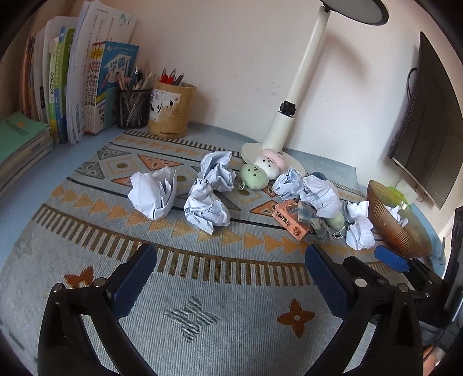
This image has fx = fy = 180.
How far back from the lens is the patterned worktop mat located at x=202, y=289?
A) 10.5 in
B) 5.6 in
B)
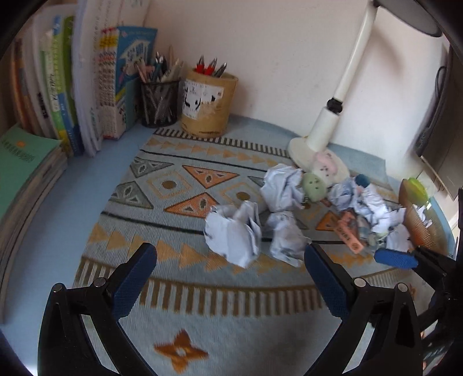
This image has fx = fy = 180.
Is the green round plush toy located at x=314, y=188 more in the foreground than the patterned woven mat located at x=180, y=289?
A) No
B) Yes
A)
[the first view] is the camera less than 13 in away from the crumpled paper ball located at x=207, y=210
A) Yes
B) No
A)
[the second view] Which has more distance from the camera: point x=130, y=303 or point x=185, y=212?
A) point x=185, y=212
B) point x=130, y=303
A)
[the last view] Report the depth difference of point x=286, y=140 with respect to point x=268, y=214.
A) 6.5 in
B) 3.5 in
A)
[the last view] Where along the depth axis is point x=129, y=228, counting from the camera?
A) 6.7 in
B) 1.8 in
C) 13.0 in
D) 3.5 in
A)
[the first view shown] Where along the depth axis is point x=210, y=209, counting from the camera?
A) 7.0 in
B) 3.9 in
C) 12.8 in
A)
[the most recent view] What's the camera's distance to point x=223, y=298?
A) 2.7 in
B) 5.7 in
B)
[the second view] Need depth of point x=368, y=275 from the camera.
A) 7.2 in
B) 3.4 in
A)
